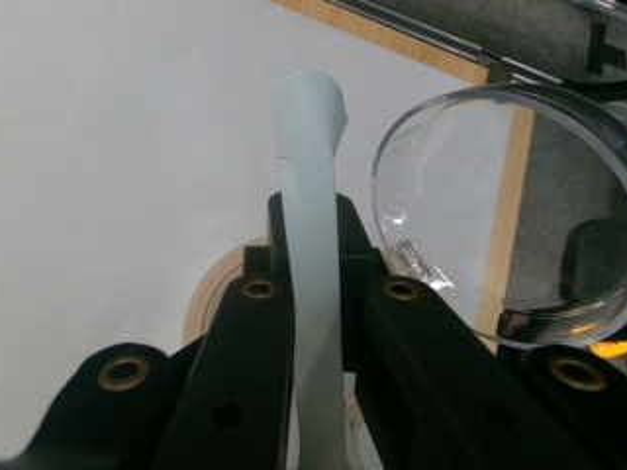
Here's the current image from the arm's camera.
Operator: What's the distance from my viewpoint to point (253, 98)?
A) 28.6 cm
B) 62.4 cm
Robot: A
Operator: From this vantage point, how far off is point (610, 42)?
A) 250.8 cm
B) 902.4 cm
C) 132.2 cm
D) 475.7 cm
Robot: C
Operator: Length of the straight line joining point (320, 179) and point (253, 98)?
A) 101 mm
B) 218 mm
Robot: B
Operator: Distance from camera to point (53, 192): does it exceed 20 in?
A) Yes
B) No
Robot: B
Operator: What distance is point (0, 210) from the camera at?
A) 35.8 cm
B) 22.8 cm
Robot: B
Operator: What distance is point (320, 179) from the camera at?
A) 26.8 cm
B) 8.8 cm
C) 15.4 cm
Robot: B
